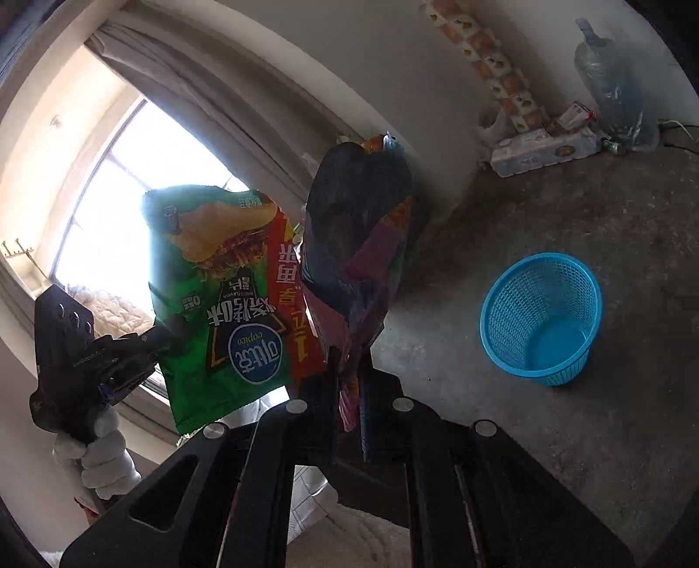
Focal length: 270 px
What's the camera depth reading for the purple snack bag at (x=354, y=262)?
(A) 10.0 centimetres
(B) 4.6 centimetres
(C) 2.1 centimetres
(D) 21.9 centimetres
A
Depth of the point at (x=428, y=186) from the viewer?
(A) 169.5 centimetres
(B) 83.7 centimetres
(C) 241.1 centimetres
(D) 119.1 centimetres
D
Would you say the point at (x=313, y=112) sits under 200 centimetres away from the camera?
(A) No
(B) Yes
B
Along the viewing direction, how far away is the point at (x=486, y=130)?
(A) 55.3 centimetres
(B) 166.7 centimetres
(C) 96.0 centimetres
C
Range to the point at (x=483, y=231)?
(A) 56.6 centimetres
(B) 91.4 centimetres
B
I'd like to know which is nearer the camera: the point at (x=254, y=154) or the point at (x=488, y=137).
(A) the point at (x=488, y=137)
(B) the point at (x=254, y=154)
A
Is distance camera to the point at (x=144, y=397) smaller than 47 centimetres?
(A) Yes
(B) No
B
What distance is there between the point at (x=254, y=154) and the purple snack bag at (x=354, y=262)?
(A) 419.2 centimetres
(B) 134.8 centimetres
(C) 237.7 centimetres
B
